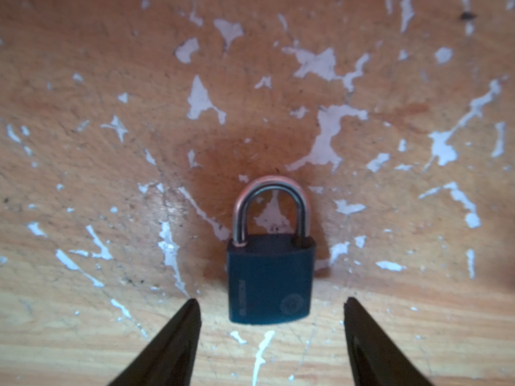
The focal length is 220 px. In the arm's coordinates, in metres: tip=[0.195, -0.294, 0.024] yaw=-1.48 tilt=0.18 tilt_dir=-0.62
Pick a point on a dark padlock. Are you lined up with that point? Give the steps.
Dark padlock: pixel (268, 280)
Going straight down, the gripper lands at: (268, 310)
Offset right in the picture ≈ 0.000 m
Offset up in the picture ≈ 0.015 m
Picture right, in the arm's axes = (cos(yaw), sin(yaw)) = (cos(-1.48), sin(-1.48)) = (0.091, -0.996)
Picture up, in the arm's axes = (-sin(yaw), cos(yaw)) = (0.996, 0.091)
Move = offset right × picture right + offset up × picture up = 0.000 × (0.091, -0.996) + 0.015 × (0.996, 0.091) = (0.015, 0.001) m
Target = tip + move = (0.195, -0.294) + (0.015, 0.001) = (0.210, -0.293) m
Length of the move = √(0.015² + 0.001²) = 0.015 m
Lined up (within 0.02 m)? 0.015 < 0.02, so yes
